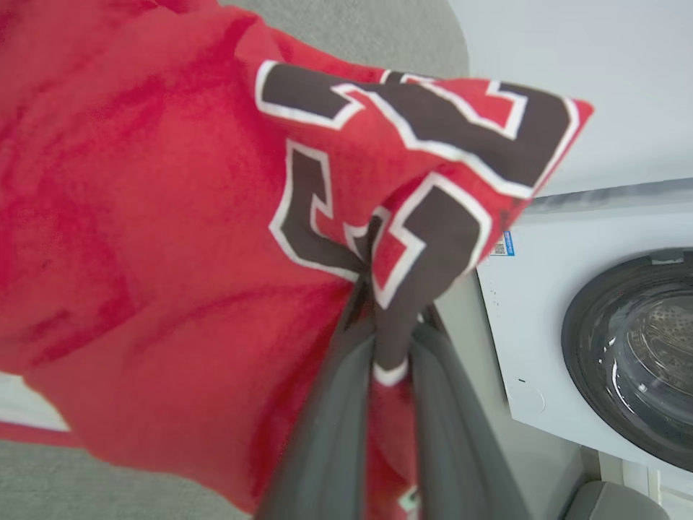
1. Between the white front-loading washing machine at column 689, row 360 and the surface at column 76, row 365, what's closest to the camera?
the surface at column 76, row 365
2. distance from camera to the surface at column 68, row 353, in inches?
approximately 4.6 inches
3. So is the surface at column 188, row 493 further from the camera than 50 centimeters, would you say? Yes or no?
no
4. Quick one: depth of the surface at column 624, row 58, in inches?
approximately 17.9 inches
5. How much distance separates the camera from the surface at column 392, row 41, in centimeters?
approximately 26.3 centimeters
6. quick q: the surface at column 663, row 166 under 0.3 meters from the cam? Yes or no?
no
